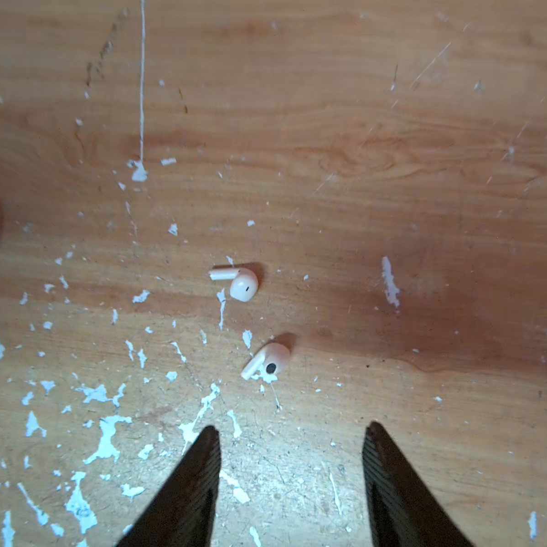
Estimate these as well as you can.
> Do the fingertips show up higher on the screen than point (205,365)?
no
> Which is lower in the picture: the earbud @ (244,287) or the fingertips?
the fingertips
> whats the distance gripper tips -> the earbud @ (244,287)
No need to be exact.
4 inches
